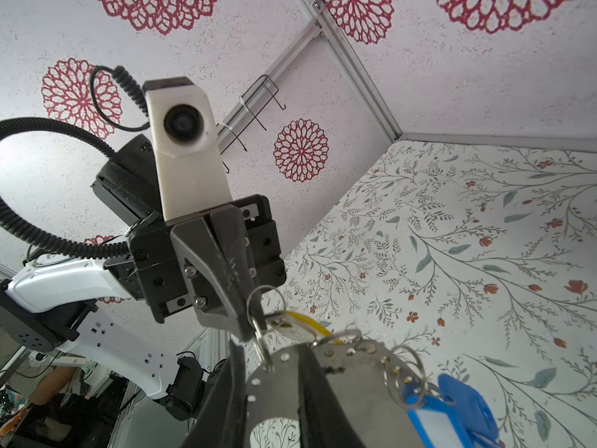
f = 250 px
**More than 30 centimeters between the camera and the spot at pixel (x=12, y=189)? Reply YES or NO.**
YES

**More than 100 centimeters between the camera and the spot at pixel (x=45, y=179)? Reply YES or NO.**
NO

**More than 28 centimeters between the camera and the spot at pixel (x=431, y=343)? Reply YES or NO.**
YES

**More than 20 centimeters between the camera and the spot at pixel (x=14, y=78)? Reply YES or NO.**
YES

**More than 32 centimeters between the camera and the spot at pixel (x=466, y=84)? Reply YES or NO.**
YES

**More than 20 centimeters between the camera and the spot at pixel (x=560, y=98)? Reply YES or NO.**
YES

